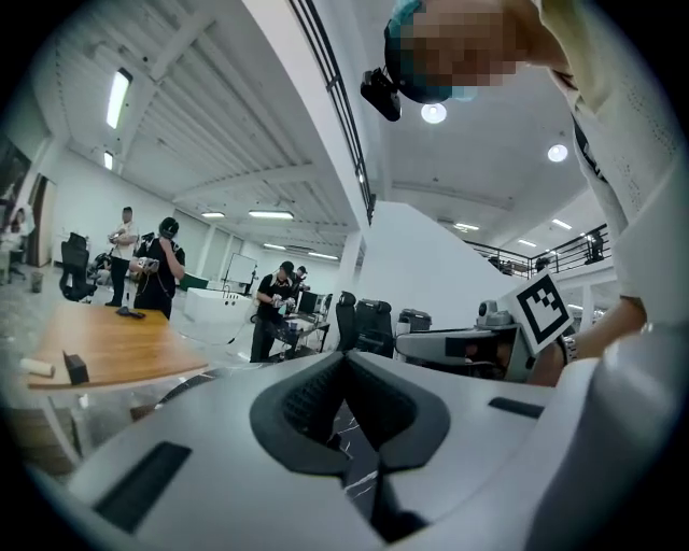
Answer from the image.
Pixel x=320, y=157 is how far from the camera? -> 1.49 m.
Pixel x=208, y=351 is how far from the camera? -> 2.01 m.
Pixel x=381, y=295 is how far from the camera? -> 3.62 m.
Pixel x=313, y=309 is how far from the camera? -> 3.47 m.
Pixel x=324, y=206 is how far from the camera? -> 2.97 m.
